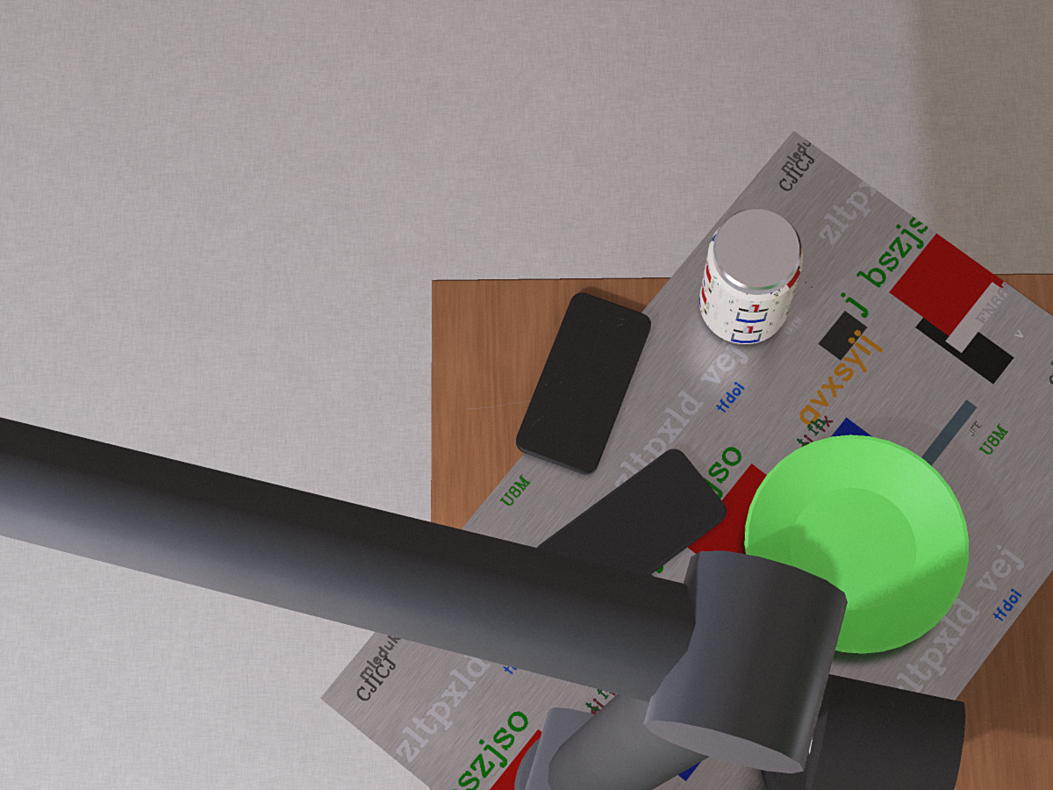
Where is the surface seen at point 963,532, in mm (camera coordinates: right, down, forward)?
(361, 114, 1874)

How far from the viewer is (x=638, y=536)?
1.891 metres

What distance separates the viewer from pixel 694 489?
190.3cm

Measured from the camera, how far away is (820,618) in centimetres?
113.4

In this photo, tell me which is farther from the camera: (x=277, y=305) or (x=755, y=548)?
(x=277, y=305)

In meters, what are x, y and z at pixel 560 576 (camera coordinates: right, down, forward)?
(0.017, 0.093, 1.158)

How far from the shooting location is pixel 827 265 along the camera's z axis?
77.58 inches

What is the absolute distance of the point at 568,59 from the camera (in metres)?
2.817

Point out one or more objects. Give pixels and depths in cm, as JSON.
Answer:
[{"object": "jar", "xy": [750, 276], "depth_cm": 182.4}, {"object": "plate", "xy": [866, 535], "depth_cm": 189.5}]

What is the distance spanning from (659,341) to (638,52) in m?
0.948

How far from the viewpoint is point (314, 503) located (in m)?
1.197

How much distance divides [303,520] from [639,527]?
0.738m

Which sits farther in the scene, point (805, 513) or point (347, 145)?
point (347, 145)

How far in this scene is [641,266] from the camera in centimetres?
273.4

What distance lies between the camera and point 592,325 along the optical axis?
6.387 ft

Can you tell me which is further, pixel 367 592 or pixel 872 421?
pixel 872 421

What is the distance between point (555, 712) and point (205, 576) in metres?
0.592

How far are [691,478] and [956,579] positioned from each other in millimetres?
233
